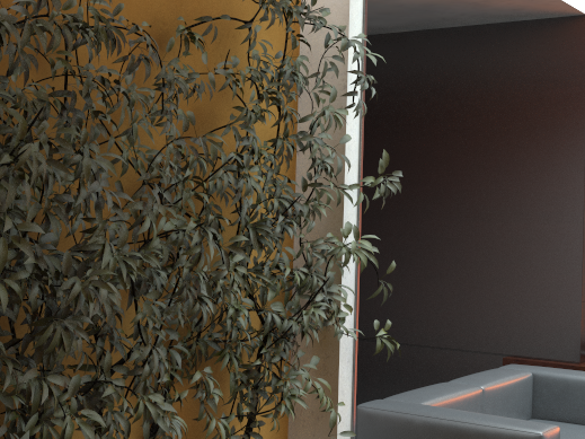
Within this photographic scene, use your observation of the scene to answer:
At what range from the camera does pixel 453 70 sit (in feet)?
24.5

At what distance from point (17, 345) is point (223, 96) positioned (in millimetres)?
1437

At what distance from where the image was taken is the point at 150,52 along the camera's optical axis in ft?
10.0

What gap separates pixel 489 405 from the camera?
552 centimetres

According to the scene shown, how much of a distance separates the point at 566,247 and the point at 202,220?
3843 mm

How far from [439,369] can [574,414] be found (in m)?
1.67

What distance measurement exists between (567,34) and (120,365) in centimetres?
494

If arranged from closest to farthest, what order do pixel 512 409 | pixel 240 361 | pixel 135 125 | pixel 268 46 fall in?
pixel 135 125 → pixel 240 361 → pixel 268 46 → pixel 512 409

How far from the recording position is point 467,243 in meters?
7.40

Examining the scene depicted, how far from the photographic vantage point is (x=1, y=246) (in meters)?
2.39

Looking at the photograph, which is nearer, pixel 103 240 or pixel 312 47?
pixel 103 240

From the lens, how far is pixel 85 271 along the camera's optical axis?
3105 mm

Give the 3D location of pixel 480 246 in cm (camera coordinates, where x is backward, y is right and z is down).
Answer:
(-734, 137, 20)

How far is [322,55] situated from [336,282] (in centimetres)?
97

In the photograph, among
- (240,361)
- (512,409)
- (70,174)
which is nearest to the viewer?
(70,174)

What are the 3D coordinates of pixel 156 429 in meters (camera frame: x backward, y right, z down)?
(-3.63, -0.50, 0.76)

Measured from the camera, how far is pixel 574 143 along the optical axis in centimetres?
697

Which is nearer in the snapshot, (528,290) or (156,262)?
(156,262)

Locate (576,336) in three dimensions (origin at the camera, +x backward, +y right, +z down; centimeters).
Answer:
(-695, 194, 80)

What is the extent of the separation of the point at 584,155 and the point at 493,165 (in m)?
0.66

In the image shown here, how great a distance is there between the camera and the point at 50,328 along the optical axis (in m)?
2.53

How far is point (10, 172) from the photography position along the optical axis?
2.42 m

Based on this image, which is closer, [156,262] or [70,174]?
[70,174]
